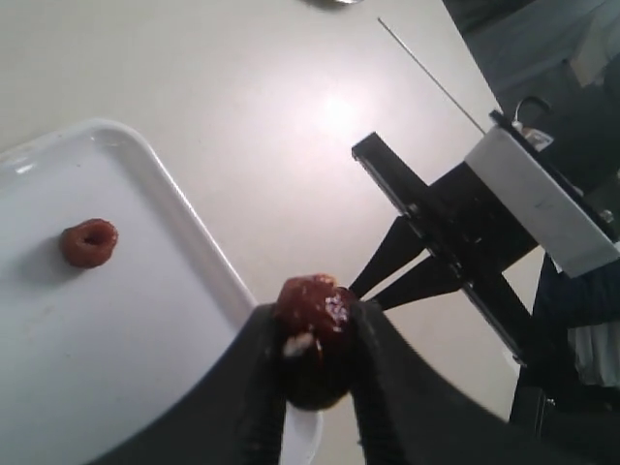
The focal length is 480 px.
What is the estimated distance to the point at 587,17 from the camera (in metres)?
1.835

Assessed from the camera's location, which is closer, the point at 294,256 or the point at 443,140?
the point at 294,256

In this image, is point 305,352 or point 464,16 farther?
point 464,16

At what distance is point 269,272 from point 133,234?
0.109m

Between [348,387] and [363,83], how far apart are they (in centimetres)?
46.8

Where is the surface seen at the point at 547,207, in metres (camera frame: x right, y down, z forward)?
(0.112, -0.002, 0.224)

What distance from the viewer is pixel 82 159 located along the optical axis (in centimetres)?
28.2

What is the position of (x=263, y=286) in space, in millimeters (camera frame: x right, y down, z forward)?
(-33, 56, 354)

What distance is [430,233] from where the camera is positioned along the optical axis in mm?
283

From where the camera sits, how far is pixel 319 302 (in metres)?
0.109

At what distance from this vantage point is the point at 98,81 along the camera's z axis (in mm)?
307

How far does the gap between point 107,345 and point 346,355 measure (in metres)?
0.200

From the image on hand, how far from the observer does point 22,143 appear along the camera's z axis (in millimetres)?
263

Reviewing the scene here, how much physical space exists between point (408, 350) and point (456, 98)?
67.7 cm

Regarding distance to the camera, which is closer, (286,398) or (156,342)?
(286,398)

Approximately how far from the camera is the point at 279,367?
0.339 feet

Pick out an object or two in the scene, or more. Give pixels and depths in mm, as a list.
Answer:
- white tray (117, 379): 261 mm

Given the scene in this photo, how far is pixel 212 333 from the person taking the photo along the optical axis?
0.310m
